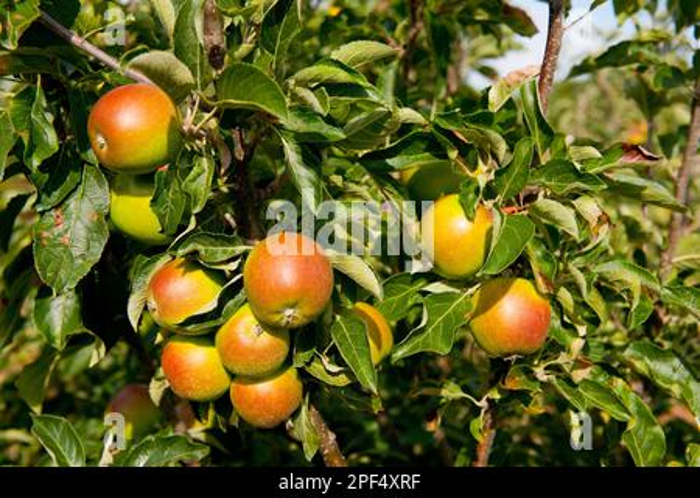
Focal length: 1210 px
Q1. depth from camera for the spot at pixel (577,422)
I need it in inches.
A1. 40.7

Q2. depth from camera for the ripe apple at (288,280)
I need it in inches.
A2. 33.3

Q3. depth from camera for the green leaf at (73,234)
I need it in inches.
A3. 37.0

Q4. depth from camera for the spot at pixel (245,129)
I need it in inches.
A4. 36.5

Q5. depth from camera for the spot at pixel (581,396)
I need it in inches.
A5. 39.2

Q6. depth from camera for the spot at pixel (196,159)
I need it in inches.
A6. 34.4

